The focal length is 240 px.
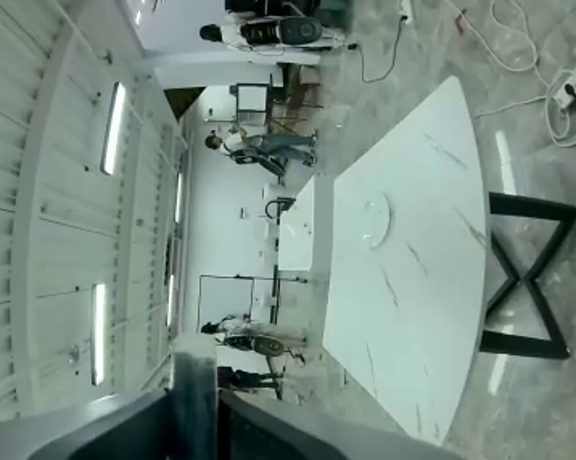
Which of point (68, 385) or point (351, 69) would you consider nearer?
point (68, 385)

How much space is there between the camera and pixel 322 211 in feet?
7.289

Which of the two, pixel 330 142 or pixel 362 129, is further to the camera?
pixel 330 142

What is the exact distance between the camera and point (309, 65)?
418.0 cm

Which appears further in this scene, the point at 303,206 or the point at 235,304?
the point at 235,304

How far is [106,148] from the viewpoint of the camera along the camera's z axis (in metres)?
2.319

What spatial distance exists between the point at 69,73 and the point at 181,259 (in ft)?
13.594

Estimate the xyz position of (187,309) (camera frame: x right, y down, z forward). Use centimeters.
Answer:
(-220.5, 179.4, 496.4)

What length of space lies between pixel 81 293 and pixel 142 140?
285.7 cm

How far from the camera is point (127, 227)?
334.5cm

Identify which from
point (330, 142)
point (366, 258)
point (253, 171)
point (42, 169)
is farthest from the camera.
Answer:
point (253, 171)

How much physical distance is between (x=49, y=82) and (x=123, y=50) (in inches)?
84.90

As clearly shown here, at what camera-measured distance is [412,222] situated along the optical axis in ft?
2.177

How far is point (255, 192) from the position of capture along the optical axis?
5.695 meters

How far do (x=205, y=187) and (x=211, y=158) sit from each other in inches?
28.61

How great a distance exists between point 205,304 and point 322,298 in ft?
6.832

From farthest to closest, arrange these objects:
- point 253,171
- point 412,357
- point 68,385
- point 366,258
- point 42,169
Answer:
point 253,171
point 68,385
point 42,169
point 366,258
point 412,357

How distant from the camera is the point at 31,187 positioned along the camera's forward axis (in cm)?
128.4

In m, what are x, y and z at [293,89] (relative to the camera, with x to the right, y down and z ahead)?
(0.231, -2.655, 4.591)

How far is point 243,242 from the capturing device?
550.3cm

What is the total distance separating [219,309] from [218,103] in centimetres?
469.8

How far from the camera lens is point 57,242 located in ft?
5.882

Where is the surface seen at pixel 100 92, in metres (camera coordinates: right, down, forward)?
(-2.357, -2.061, 2.550)
